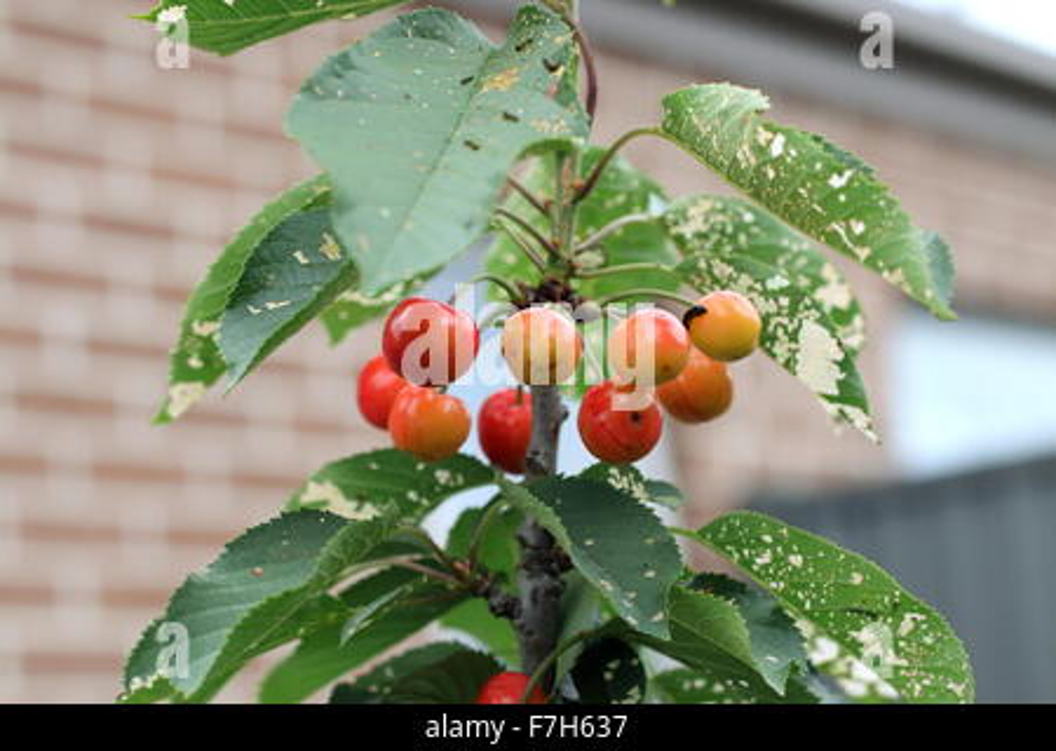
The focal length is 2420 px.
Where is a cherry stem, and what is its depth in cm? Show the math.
Position in the image: (646, 294)
Edge pixels: (599, 299), (695, 303)
Size in the image = √((695 - 599)² + (303 - 299)²) = 96 px
Physical size ≈ 2.4 cm
Depth = focal length × physical size / size in the image = 2420 × 2.4 / 96 = 60.5 cm
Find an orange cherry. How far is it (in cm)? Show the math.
Position in the image: (648, 348)
Edge pixels: (611, 364), (684, 329)
Size in the image = √((684 - 611)² + (364 - 329)²) = 81 px
Physical size ≈ 1.9 cm
Depth = focal length × physical size / size in the image = 2420 × 1.9 / 81 = 56.8 cm
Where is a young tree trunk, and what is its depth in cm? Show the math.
Position in the image: (540, 540)
Edge pixels: (547, 386), (547, 681)
Size in the image = 681 - 386 = 295 px
Physical size ≈ 7.5 cm
Depth = focal length × physical size / size in the image = 2420 × 7.5 / 295 = 61.5 cm
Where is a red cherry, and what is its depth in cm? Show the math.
Position in the image: (430, 341)
Edge pixels: (383, 332), (475, 353)
Size in the image = √((475 - 383)² + (353 - 332)²) = 94 px
Physical size ≈ 2.2 cm
Depth = focal length × physical size / size in the image = 2420 × 2.2 / 94 = 56.6 cm
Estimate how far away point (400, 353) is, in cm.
56.8
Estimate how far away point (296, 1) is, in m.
0.581
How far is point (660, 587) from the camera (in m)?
0.546
